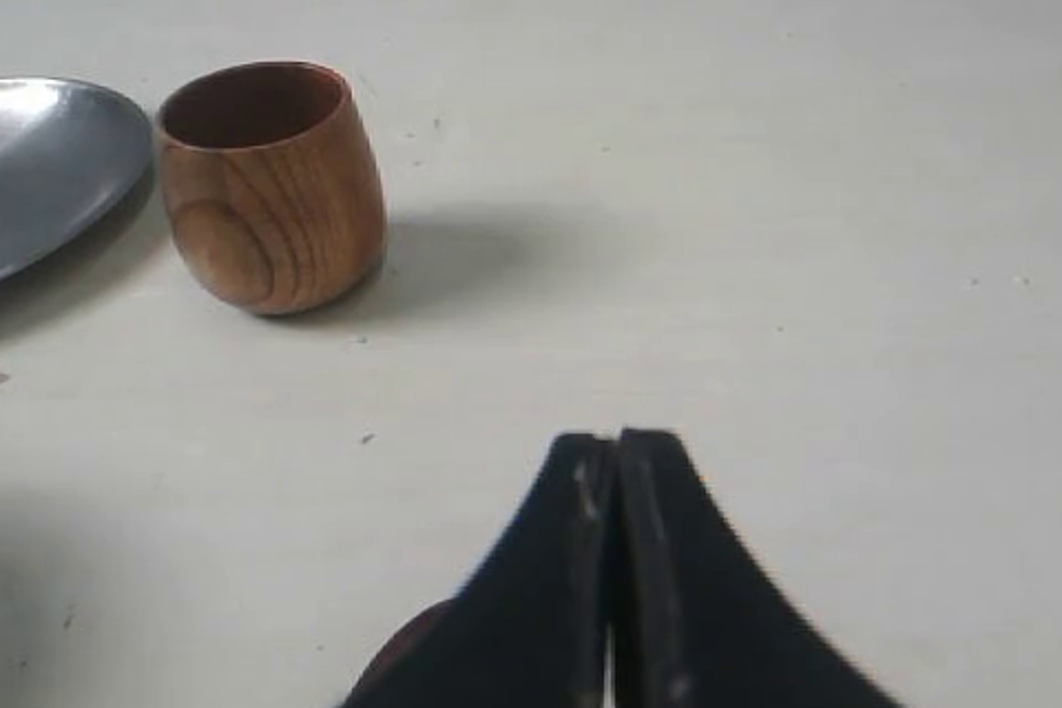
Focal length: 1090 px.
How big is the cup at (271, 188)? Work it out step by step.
Real size ≈ 9.3 cm
Opposite edges: (241, 68), (302, 310)
Apparent size = √((302 − 241)² + (310 − 68)²) = 250 px
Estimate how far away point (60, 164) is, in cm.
48.3
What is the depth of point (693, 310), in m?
0.403
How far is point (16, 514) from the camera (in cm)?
33.3
